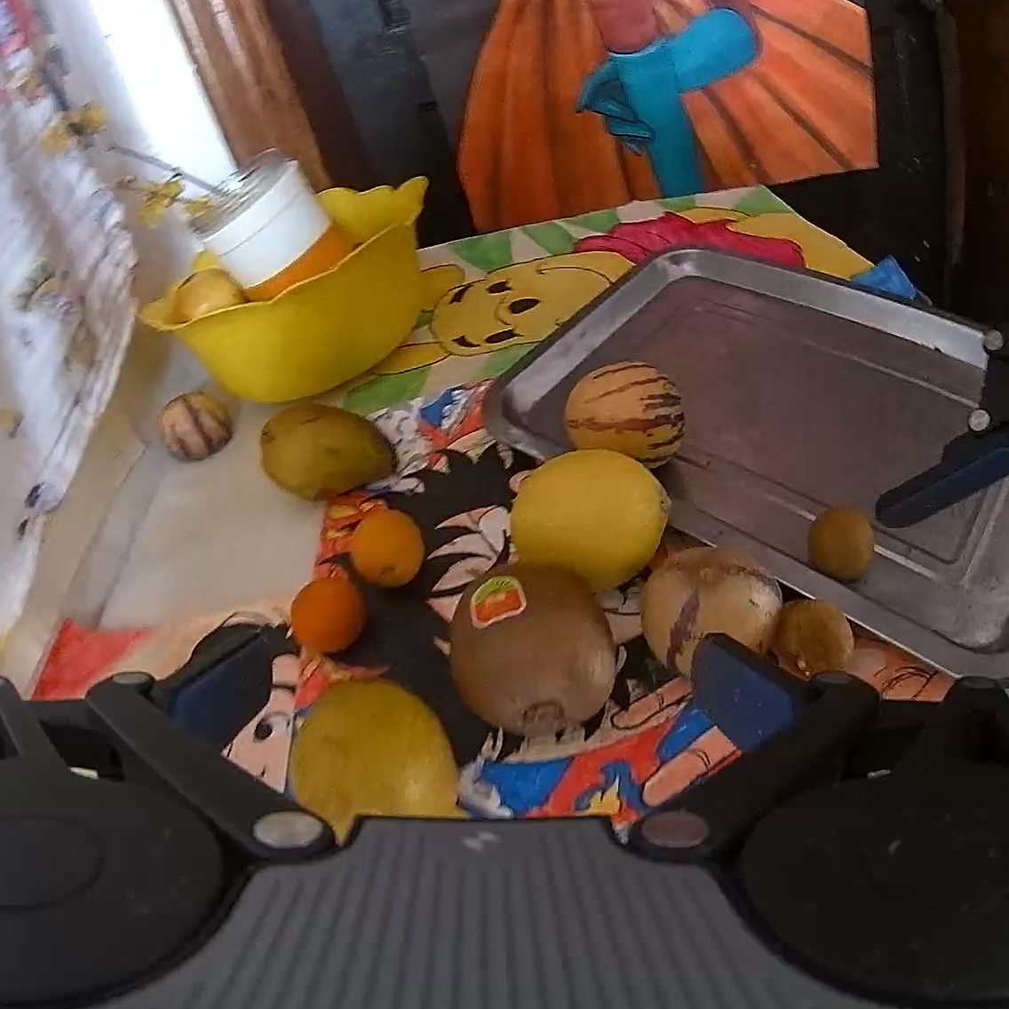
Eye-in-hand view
### Can you estimate how wide the kiwi near (532, 641) actually is? No need to be exact.
My estimate is 5 centimeters.

### For the yellow bowl near (305, 341) and the tray near (823, 389), whose distance to the camera is larger?
The more distant is the yellow bowl.

### I need the actual distance from the kiwi near (532, 641) to the lemon near (591, 513), not the on-screen one. No need to be exact.
I get 6 centimeters.

### Which is at less depth: the kiwi near (532, 641) or the striped melon near (626, 409)?
The kiwi is nearer the lens.

### Find the distance between the lemon near (591, 513) and the camera. No need to be exact.
It's about 23 centimeters away.

